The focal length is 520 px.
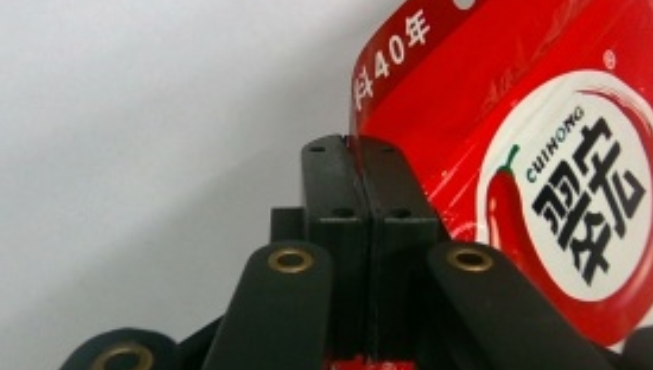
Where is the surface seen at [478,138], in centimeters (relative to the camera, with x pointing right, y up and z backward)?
(3.6, 1.1, -12.5)

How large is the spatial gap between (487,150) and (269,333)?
0.083 m

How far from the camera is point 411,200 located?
3.47 inches

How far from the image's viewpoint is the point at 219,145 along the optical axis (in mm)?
130

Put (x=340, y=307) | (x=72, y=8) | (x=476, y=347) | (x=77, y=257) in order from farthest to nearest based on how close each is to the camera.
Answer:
(x=72, y=8), (x=77, y=257), (x=340, y=307), (x=476, y=347)

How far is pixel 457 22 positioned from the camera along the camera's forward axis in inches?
4.57

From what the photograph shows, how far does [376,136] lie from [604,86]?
0.080 meters

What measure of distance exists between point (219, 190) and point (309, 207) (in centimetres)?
4.6

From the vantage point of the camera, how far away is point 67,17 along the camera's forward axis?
136mm

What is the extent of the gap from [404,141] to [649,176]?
8.4cm

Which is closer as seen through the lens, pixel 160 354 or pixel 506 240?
pixel 160 354

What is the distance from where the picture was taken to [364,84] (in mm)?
113

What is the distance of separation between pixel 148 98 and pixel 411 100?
67 mm

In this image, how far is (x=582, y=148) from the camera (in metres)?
0.145

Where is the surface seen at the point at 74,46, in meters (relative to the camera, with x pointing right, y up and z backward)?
(-0.066, 0.036, -0.133)

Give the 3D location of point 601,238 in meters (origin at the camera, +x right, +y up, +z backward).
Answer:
(0.074, -0.014, -0.139)

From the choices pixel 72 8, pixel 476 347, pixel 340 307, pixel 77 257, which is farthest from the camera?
pixel 72 8

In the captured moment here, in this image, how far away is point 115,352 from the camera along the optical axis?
59 millimetres

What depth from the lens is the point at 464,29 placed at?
0.385 feet

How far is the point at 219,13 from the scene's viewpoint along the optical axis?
0.481 feet

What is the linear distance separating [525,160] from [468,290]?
7.1cm

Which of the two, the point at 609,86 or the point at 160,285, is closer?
the point at 160,285

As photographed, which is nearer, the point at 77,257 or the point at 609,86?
the point at 77,257
